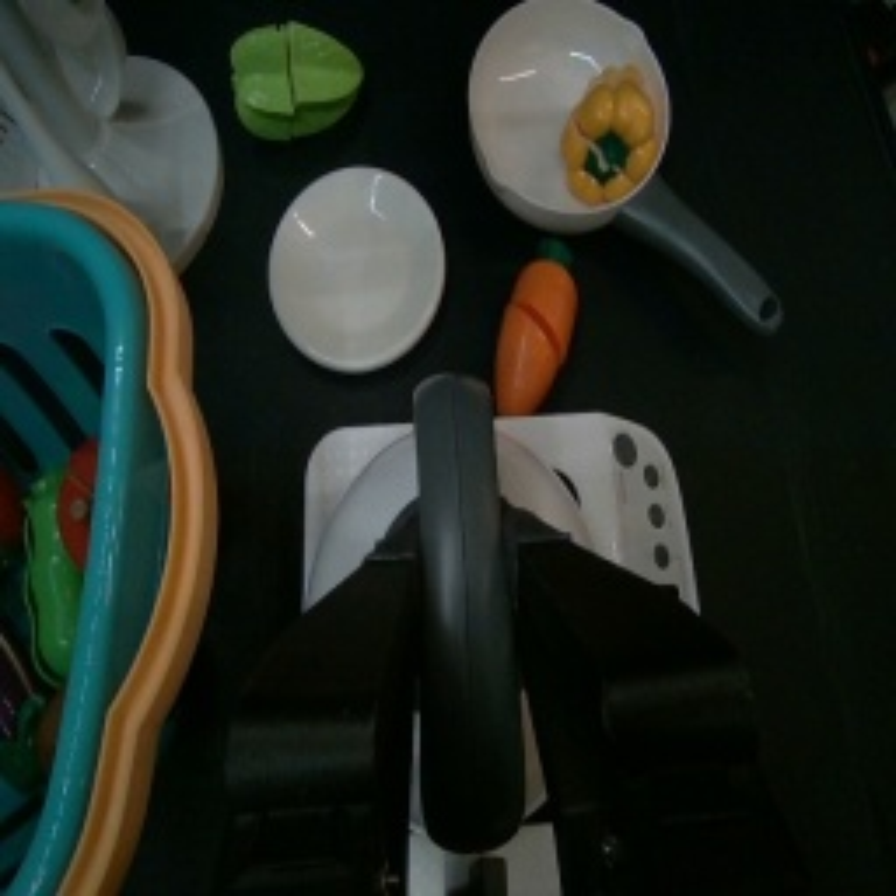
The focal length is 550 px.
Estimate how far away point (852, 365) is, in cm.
30.1
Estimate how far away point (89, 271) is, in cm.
18.1
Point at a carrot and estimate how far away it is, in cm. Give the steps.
Location: (540, 316)
Edges: (506, 321), (567, 336)
Size in the image = sqrt((567 - 506)**2 + (336 - 321)**2) = 63 px
True size ~ 3.1 cm
Distance = focal length * true size / size in the image = 550 * 3.1 / 63 = 27.1 cm
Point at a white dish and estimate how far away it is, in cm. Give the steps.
Location: (355, 267)
Edges: (271, 271), (442, 271)
Size in the image = 442 - 271 = 171 px
True size ~ 9.6 cm
Distance = focal length * true size / size in the image = 550 * 9.6 / 171 = 30.9 cm
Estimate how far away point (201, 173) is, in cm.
31.8
